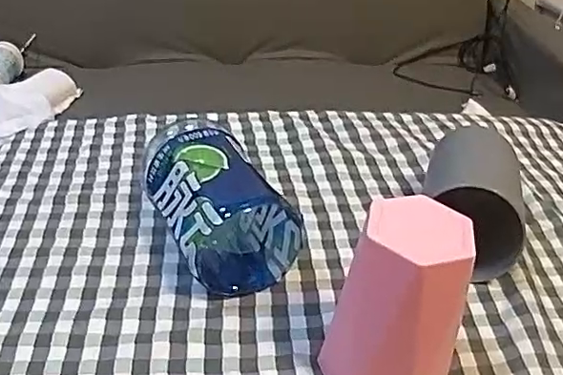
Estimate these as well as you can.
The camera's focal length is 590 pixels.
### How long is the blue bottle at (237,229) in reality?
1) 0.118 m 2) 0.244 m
1) 0.118 m

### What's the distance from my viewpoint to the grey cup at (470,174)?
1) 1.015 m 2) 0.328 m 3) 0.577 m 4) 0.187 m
2) 0.328 m

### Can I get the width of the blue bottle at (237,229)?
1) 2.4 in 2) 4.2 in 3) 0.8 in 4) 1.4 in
1) 2.4 in

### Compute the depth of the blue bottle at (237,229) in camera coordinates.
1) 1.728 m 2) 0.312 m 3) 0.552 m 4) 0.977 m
2) 0.312 m

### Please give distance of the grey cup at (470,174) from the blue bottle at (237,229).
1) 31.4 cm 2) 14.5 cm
2) 14.5 cm

